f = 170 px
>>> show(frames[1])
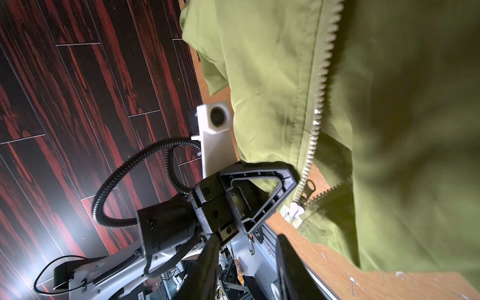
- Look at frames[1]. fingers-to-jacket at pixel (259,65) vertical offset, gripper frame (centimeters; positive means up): 8
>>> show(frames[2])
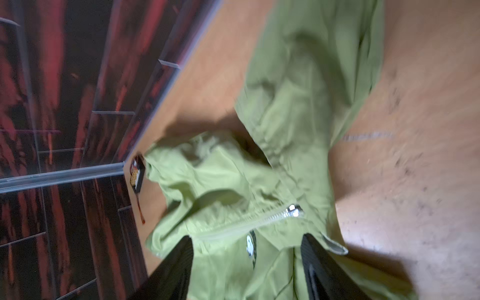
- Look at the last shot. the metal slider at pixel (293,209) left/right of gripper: right
